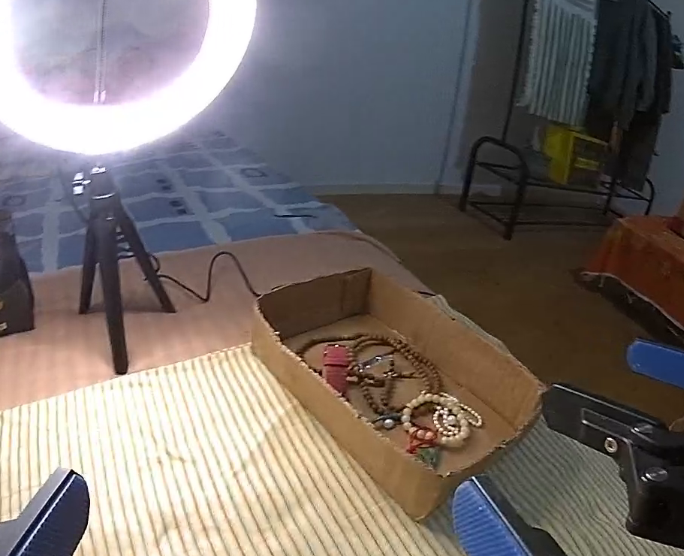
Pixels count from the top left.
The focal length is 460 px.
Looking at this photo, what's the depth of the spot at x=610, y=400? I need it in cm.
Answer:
That's 14.5 cm.
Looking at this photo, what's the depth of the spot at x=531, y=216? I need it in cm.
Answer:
That's 228.0 cm.
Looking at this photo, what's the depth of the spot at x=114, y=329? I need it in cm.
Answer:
That's 42.3 cm.
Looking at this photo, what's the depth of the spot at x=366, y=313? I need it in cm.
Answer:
That's 56.0 cm.
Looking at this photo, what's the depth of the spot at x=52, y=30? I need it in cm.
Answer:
That's 31.0 cm.
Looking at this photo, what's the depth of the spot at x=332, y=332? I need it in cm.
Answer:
That's 52.0 cm.
